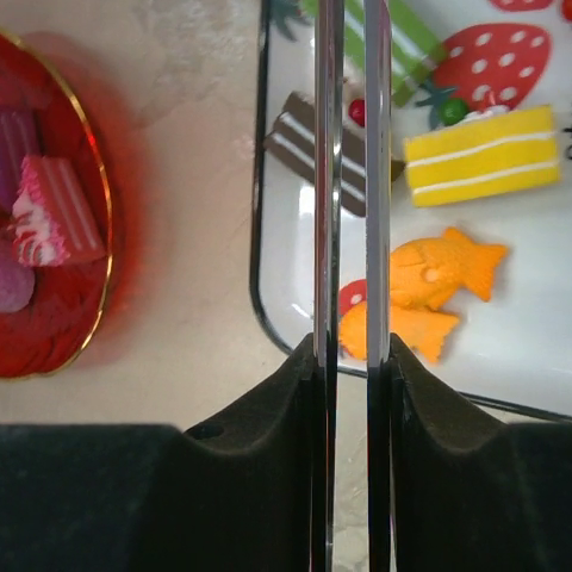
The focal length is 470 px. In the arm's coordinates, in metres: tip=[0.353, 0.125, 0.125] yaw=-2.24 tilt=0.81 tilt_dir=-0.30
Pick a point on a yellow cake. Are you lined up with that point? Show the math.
Yellow cake: pixel (499, 154)
Where the gripper would land if lowered vertically: (416, 299)
Offset right in the image ~ 0.038 m
Offset up in the image ~ 0.067 m
Image right, in the arm's axes = (cos(yaw), sin(yaw)) = (cos(-2.24), sin(-2.24)) = (-0.620, -0.784)
Image up, in the arm's axes = (-sin(yaw), cos(yaw)) = (0.784, -0.620)
Move = offset right * image right + offset up * image up = 0.038 * (-0.620, -0.784) + 0.067 * (0.784, -0.620) = (0.029, -0.071) m
Target = tip + move = (0.353, 0.125) + (0.029, -0.071) = (0.382, 0.054) m
Distance to move = sqrt(0.029**2 + (-0.071)**2) = 0.077 m
Lined up (within 0.02 m)? 0.077 >= 0.02, so no
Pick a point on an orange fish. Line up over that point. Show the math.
Orange fish: pixel (431, 268)
Where the gripper would land if lowered vertically: (416, 299)
Offset right in the image ~ 0.007 m
Offset up in the image ~ 0.016 m
Image right, in the arm's axes = (cos(yaw), sin(yaw)) = (cos(-2.24), sin(-2.24)) = (-0.620, -0.784)
Image up, in the arm's axes = (-sin(yaw), cos(yaw)) = (0.784, -0.620)
Move = offset right * image right + offset up * image up = 0.007 * (-0.620, -0.784) + 0.016 * (0.784, -0.620) = (0.008, -0.015) m
Target = tip + move = (0.353, 0.125) + (0.008, -0.015) = (0.361, 0.110) m
Distance to move = sqrt(0.008**2 + (-0.015)**2) = 0.017 m
Lined up already (within 0.02 m)? 0.017 < 0.02, so yes
